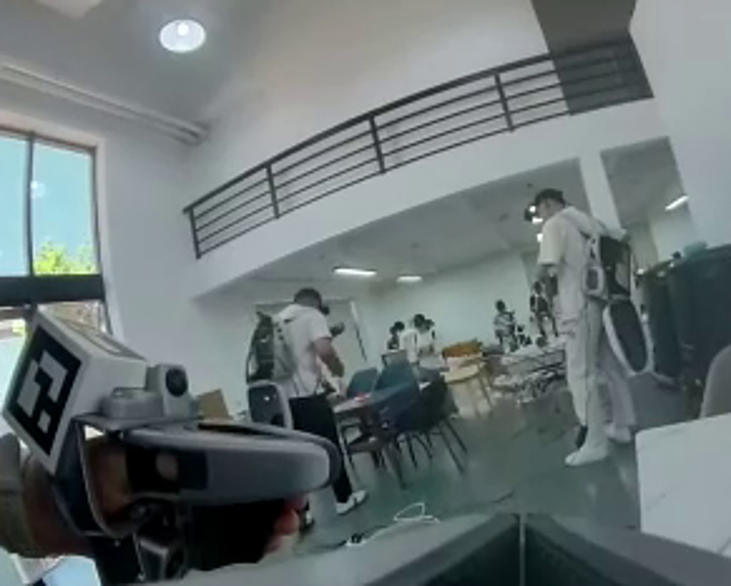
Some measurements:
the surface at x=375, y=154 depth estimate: 4.45 metres.
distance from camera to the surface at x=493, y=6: 3.84 metres.
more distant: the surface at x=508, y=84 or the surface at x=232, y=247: The surface at x=232, y=247.
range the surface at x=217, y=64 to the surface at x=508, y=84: 3.98 metres.
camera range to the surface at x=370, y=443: 2.93 metres.
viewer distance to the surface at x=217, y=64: 5.25 metres.
